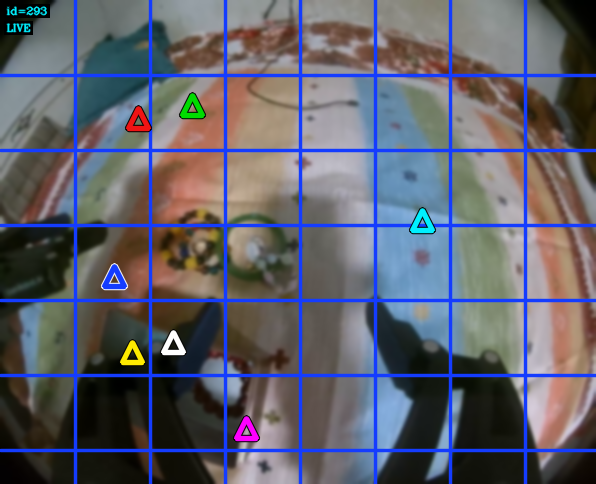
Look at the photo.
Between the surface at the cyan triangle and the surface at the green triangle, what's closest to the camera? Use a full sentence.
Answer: Of the surface at the cyan triangle and the surface at the green triangle, the shallower in depth is the surface at the cyan triangle.
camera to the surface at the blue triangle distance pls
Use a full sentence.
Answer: The distance from the camera to the surface at the blue triangle is 0.214 m.
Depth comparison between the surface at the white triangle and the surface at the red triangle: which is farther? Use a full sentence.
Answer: Measured from the camera, the farther of the surface at the white triangle and the surface at the red triangle is the surface at the red triangle.
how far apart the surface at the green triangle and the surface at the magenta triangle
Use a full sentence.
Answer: Going straight from the surface at the green triangle to the surface at the magenta triangle covers 0.526 m.
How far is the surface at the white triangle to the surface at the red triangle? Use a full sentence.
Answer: Measured in 3D, the distance from the surface at the white triangle to the surface at the red triangle is 0.551 m.
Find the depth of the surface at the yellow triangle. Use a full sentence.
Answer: The z-distance from the camera to the surface at the yellow triangle is 0.158 m.
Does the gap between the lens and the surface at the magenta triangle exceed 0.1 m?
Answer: Yes
